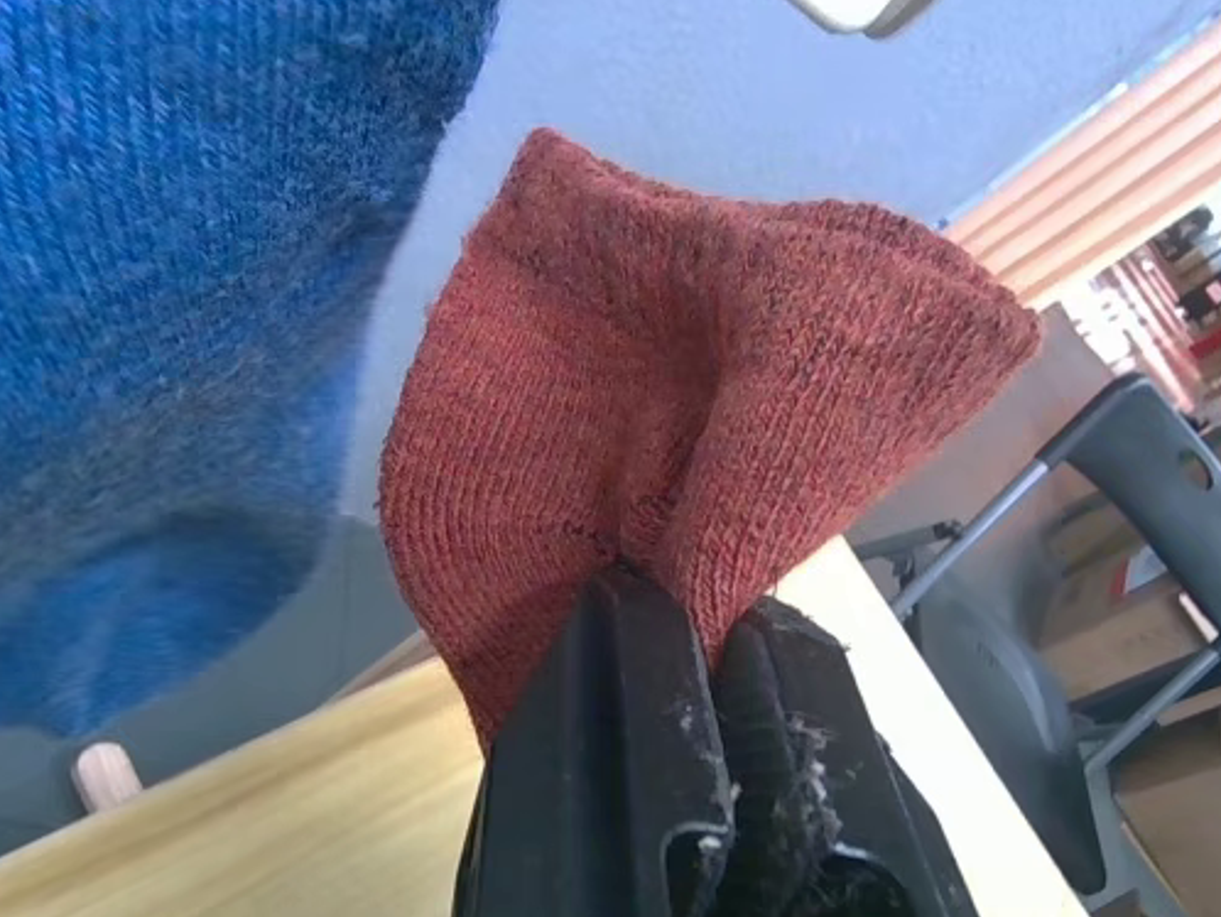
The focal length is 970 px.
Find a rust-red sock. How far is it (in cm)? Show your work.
Pixel: (665, 432)
Edges: (408, 594), (831, 202)
Span in pixels = sqrt((831 - 408)**2 + (594 - 202)**2) = 577 px
True span ~ 5.9 cm
Distance from the camera = focal length * true span / span in pixels = 970 * 5.9 / 577 = 9.9 cm
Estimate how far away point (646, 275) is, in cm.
10.1
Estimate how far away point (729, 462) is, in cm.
8.6
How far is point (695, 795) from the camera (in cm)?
6.1
